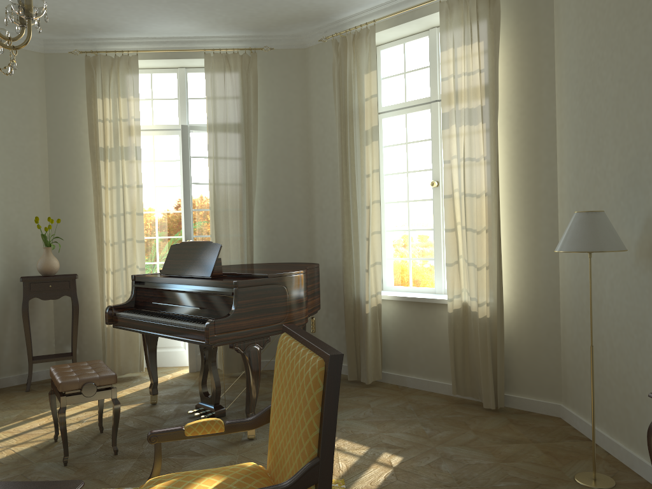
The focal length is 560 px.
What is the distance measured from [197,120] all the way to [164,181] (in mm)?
792

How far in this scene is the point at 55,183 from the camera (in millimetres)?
6085

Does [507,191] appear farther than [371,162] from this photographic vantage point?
No

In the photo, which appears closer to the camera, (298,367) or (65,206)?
(298,367)

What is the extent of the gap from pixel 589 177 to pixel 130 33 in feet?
15.2

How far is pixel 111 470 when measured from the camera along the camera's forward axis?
11.8ft

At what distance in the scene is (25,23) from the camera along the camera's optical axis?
7.88 ft

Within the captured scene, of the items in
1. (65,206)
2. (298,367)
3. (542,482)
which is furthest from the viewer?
(65,206)

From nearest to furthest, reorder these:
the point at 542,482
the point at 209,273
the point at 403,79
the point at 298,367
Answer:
the point at 298,367, the point at 542,482, the point at 209,273, the point at 403,79

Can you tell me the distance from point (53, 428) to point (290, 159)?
3412 mm

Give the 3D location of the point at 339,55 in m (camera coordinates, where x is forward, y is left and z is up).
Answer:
(5.55, -0.13, 1.86)

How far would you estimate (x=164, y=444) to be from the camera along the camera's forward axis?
158 inches

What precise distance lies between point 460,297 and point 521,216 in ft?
2.74

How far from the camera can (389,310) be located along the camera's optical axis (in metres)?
5.46

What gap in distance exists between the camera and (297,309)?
14.3ft

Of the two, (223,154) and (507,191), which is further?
(223,154)

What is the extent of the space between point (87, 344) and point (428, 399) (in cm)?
369

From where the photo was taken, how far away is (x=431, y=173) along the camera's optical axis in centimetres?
547

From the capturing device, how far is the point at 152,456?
3.81 meters

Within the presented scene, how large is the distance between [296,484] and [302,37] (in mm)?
5237

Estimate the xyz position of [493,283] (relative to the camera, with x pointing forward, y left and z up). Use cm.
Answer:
(454, -135, -31)

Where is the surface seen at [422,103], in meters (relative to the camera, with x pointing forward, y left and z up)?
(5.50, -0.94, 1.37)

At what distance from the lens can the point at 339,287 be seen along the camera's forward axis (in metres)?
5.91
